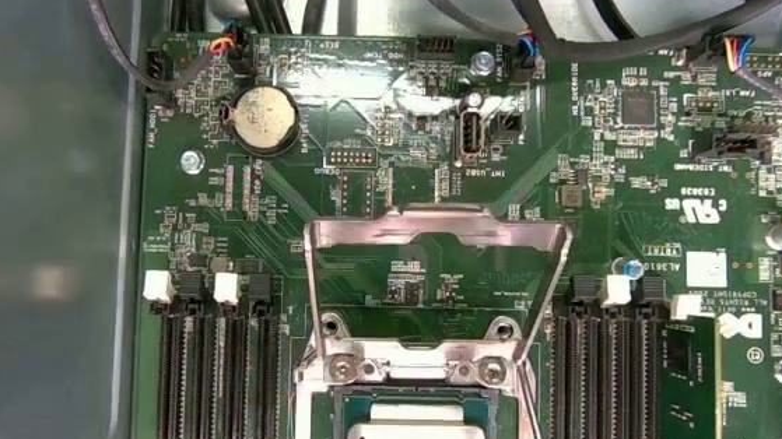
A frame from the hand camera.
the round coin battery grip opening = 0.021 m.
the green board depth estimate = 0.181 m.
